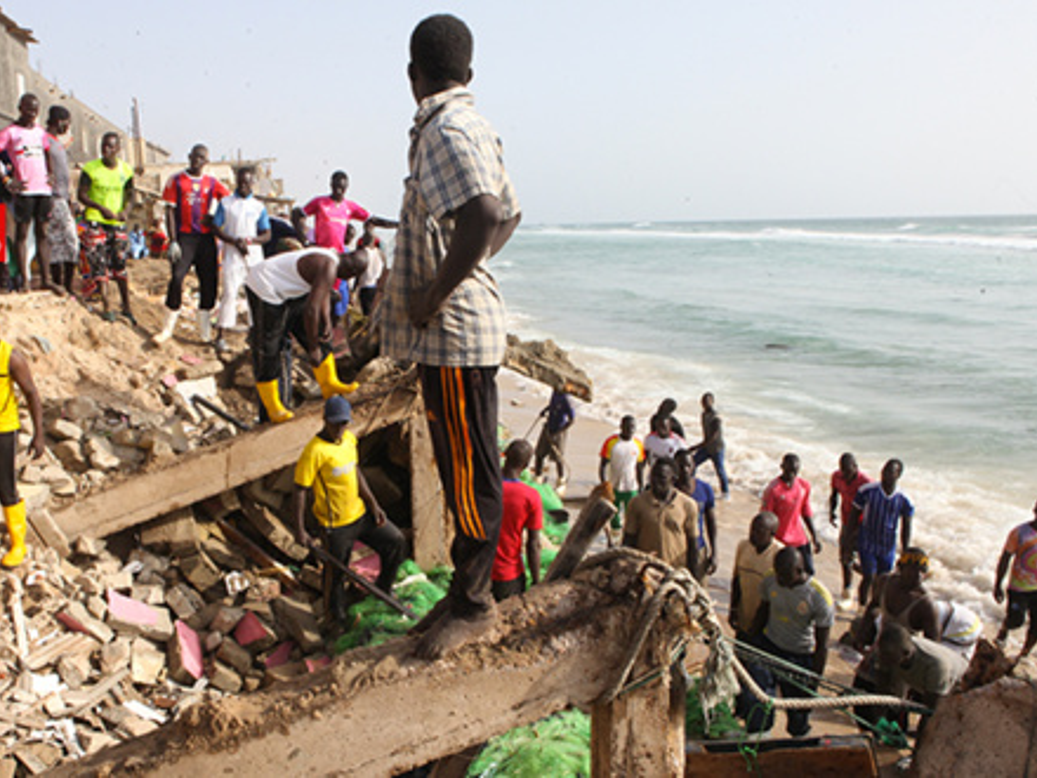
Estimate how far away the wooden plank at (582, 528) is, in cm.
309.8
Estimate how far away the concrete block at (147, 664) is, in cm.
577.7
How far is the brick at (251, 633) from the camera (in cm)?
643.4
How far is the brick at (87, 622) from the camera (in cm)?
573.8
